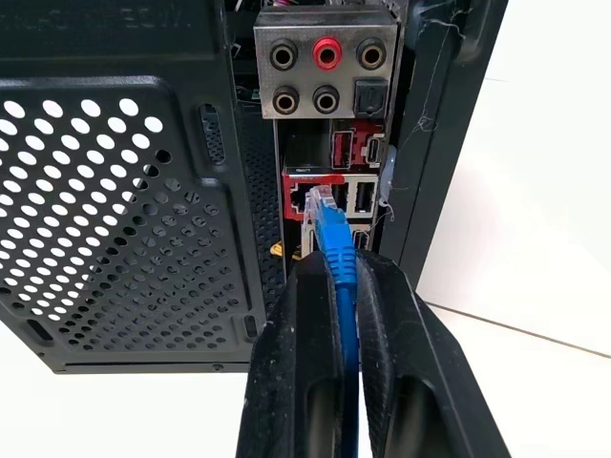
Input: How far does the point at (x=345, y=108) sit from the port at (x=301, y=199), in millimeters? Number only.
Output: 37
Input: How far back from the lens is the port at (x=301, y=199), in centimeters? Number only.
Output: 13.5
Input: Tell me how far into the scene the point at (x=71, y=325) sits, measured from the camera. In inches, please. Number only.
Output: 6.8
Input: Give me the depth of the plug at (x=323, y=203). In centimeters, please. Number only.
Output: 12.0
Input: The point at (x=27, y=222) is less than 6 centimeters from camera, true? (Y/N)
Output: N
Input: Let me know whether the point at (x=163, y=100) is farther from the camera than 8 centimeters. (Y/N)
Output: Y
